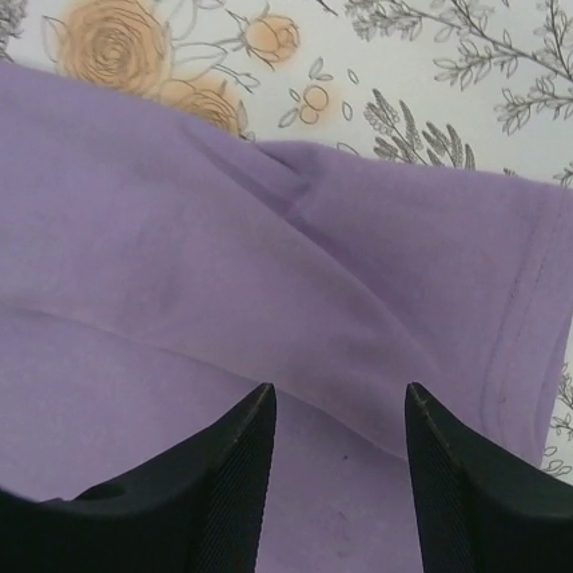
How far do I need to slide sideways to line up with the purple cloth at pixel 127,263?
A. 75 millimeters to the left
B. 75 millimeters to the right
A
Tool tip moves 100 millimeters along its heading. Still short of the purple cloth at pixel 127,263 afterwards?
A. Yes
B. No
B
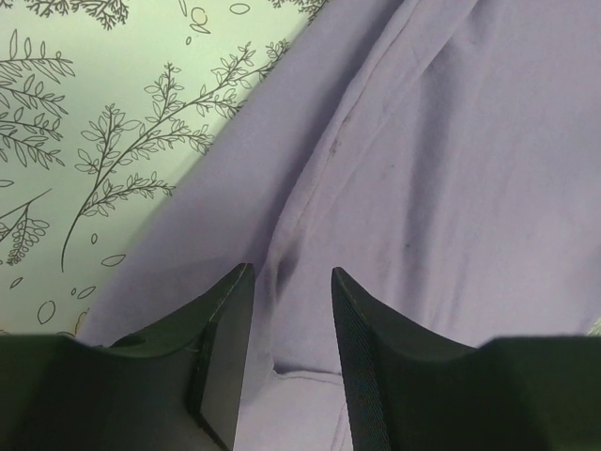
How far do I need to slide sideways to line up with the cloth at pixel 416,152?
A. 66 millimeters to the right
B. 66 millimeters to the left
A
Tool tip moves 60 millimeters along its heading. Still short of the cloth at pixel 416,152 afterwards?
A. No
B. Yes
B
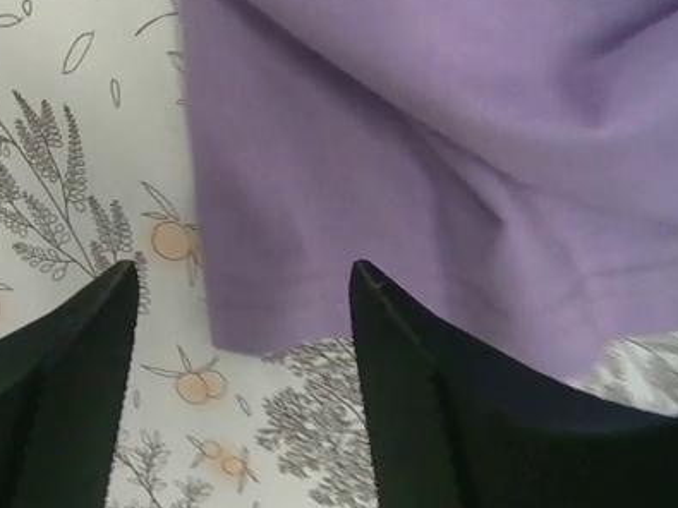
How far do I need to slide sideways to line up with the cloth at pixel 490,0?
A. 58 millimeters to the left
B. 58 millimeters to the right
B
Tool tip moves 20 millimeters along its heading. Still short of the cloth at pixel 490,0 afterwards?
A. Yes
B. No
A
